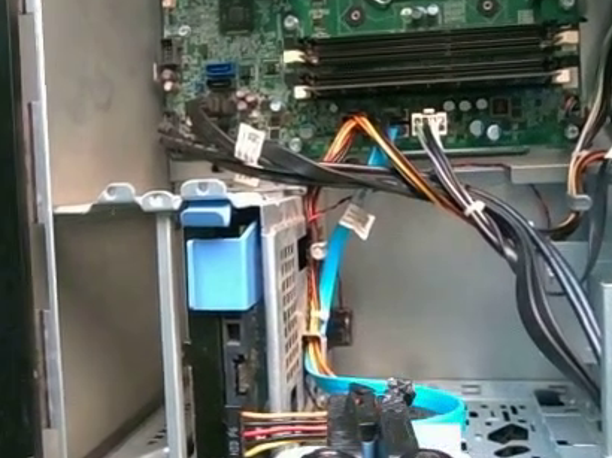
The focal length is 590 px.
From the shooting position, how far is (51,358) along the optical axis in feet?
0.733

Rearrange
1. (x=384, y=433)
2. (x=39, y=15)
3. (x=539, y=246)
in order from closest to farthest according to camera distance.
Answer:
(x=384, y=433) → (x=39, y=15) → (x=539, y=246)

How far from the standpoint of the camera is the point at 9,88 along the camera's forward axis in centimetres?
20.9

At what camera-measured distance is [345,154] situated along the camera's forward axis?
31.5 cm

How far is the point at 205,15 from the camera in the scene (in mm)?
352

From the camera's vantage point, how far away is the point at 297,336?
269 millimetres

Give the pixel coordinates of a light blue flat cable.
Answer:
(429, 399)

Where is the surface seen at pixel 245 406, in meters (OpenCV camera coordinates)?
(-0.022, 0.066, 0.226)

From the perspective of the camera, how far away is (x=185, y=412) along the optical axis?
23.4cm

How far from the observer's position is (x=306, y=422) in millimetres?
214

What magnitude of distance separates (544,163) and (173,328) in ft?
0.745

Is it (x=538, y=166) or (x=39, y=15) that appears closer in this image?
(x=39, y=15)

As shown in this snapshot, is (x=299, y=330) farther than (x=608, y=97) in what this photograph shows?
No

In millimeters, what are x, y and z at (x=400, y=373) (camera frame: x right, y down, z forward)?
(59, 90, 372)

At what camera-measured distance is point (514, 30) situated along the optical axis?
1.028 feet

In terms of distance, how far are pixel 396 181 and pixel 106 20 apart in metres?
0.172

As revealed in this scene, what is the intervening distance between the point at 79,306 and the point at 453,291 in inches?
8.28
